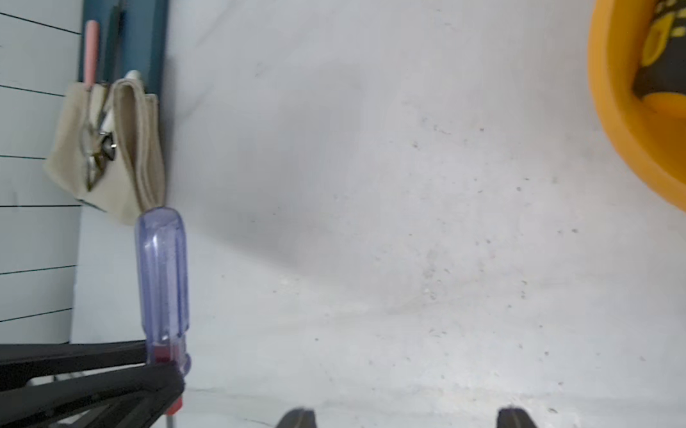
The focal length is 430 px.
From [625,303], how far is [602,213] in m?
0.036

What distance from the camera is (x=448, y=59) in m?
0.228

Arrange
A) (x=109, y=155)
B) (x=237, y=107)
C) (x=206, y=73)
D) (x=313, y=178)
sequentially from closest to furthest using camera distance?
(x=313, y=178)
(x=237, y=107)
(x=206, y=73)
(x=109, y=155)

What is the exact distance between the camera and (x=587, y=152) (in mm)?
176

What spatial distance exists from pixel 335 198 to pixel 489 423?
0.154 meters

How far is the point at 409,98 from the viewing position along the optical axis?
0.247 m

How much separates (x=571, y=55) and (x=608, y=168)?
0.051m

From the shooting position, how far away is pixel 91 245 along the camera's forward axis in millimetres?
629

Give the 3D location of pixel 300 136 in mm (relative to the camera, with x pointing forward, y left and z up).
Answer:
(319, 29, 53)

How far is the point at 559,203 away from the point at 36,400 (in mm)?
218

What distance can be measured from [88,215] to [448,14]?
0.583 meters

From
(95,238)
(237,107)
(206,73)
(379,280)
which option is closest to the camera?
(379,280)

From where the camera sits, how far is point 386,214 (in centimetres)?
26.0

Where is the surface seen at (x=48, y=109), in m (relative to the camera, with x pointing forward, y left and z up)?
(0.631, 0.385, 0.133)

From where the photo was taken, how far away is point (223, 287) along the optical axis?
392mm

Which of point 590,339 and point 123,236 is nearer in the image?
point 590,339

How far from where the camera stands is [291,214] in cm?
32.6

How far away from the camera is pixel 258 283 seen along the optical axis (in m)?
0.355

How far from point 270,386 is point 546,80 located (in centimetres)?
28.0

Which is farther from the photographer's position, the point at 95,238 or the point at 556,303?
the point at 95,238

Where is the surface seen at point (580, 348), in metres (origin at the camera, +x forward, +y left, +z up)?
(0.179, -0.105, -0.055)

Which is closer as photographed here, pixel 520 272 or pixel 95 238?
pixel 520 272

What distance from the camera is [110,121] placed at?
0.510m
